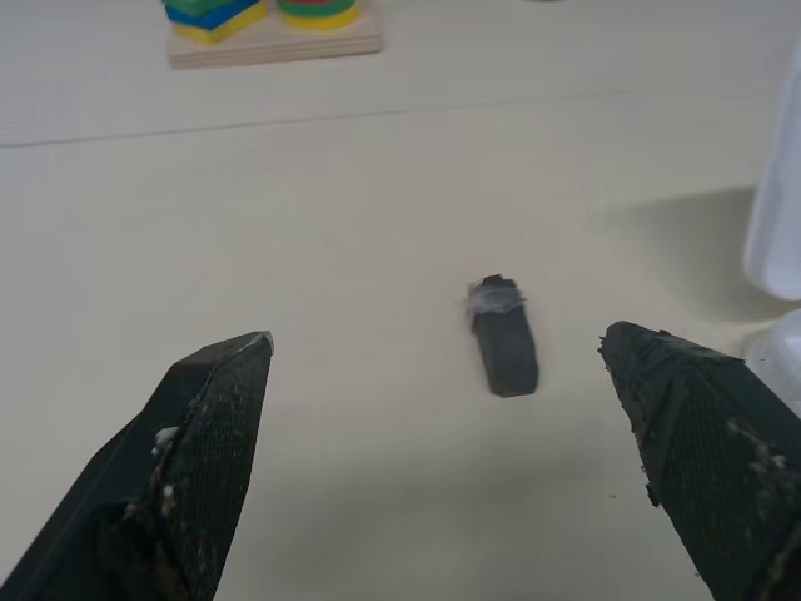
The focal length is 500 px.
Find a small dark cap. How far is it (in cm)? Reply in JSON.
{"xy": [505, 336], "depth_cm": 15.7}
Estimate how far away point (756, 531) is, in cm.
6.1
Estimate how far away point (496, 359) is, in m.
0.154
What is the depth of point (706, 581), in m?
0.070
